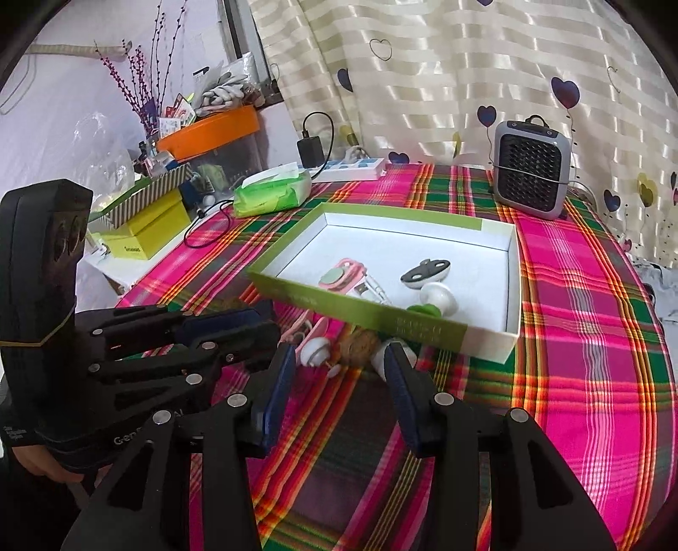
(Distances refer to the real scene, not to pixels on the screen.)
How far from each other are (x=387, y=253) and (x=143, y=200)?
18.31 inches

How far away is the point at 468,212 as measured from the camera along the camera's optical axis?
1.075 feet

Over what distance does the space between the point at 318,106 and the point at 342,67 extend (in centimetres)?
10.9

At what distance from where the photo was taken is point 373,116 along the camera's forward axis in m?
0.461

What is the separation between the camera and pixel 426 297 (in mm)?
196

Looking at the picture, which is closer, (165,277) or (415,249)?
(415,249)

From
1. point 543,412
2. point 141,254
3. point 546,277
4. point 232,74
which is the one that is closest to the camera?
point 543,412

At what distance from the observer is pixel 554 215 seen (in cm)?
26.4

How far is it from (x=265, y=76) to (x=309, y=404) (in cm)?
82.3

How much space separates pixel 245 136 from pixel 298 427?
2.116ft

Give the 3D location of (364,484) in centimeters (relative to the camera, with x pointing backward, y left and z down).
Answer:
(-12.1, -1.6, 12.0)

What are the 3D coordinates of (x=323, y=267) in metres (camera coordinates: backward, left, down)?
(-0.285, 0.016, -0.018)

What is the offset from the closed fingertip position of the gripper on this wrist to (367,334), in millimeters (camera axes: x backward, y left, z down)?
(-54, -20, -1)

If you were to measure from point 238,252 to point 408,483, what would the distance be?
0.347 metres

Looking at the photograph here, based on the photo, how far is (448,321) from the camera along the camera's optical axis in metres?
0.159

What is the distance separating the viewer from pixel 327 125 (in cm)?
51.5

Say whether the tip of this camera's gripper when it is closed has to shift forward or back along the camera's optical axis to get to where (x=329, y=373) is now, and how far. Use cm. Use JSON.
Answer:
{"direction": "forward", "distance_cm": 4.9}

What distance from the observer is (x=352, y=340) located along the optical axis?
181mm

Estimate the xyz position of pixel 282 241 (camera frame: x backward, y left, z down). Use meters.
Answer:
(-0.285, 0.062, -0.048)

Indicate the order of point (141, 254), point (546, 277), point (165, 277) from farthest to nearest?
point (141, 254), point (165, 277), point (546, 277)

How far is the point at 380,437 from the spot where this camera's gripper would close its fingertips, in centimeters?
6.8

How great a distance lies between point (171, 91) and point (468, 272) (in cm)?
87.3

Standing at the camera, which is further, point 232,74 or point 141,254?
point 232,74

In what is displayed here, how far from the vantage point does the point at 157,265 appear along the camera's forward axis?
400 mm

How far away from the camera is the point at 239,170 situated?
1.954 ft

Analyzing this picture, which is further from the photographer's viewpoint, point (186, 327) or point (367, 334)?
point (367, 334)

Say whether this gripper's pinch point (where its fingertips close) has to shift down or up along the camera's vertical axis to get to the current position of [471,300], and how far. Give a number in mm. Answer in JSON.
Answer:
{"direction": "up", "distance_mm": 22}
